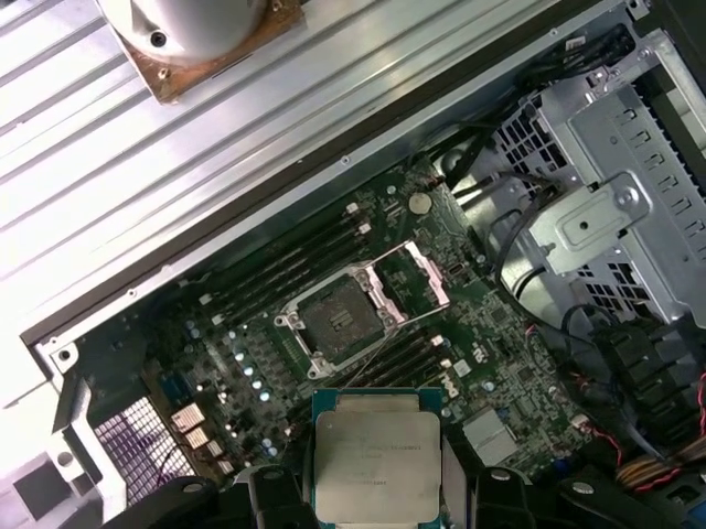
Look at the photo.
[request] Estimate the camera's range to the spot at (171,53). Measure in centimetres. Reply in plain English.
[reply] The spot at (171,53) appears at a camera distance of 38.0 cm.
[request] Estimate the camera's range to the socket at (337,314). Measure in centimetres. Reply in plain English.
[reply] The socket at (337,314) appears at a camera distance of 38.8 cm.
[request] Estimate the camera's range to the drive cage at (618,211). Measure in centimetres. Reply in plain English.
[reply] The drive cage at (618,211) appears at a camera distance of 31.2 cm.
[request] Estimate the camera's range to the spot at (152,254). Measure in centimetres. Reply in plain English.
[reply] The spot at (152,254) appears at a camera distance of 23.7 cm.
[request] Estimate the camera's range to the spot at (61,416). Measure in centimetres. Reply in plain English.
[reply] The spot at (61,416) appears at a camera distance of 24.5 cm.
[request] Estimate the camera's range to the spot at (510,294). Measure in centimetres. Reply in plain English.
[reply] The spot at (510,294) appears at a camera distance of 38.6 cm.
